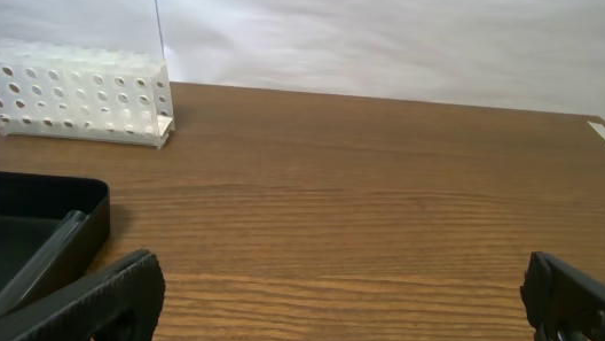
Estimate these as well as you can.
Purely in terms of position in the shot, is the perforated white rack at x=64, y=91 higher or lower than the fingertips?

Higher.

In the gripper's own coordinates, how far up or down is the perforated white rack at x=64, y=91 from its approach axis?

Down: 5.5 cm.

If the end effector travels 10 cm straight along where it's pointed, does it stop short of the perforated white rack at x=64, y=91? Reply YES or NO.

YES.

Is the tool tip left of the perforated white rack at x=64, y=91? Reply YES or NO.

NO.

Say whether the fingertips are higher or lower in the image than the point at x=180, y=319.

Higher.

